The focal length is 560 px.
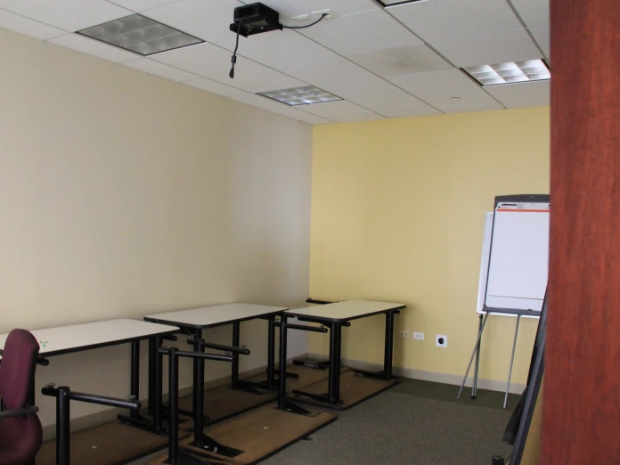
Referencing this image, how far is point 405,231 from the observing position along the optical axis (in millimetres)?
5720

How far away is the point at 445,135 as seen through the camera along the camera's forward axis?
550cm

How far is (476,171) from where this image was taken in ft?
17.6

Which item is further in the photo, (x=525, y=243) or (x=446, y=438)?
(x=525, y=243)

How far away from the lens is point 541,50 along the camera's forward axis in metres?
3.53

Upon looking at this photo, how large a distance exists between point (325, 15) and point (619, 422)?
2.51 m

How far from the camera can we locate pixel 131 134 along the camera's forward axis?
165 inches

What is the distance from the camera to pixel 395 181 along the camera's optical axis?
579 centimetres

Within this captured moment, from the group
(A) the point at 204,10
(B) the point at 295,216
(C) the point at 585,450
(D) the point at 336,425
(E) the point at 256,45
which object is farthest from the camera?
(B) the point at 295,216

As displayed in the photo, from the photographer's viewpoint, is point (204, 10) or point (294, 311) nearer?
point (204, 10)

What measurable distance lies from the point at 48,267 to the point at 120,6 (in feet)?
5.74

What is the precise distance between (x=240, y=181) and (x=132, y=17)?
223 cm

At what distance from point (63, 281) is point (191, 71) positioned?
1.79 metres

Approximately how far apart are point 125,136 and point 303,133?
2387 millimetres

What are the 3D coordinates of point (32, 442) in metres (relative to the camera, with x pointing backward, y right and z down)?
(-2.43, -1.22, 0.92)

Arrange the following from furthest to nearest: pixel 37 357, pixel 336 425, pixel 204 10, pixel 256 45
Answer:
pixel 336 425 > pixel 256 45 > pixel 204 10 > pixel 37 357

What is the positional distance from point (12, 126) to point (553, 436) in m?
3.44

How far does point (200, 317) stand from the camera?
424cm

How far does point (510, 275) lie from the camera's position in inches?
190

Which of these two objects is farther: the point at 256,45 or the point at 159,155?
the point at 159,155

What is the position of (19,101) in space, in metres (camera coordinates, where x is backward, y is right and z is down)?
(-3.48, -1.83, -0.82)

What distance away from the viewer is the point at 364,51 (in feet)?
11.9

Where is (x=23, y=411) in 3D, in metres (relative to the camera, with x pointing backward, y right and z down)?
(-2.36, -1.22, 0.76)
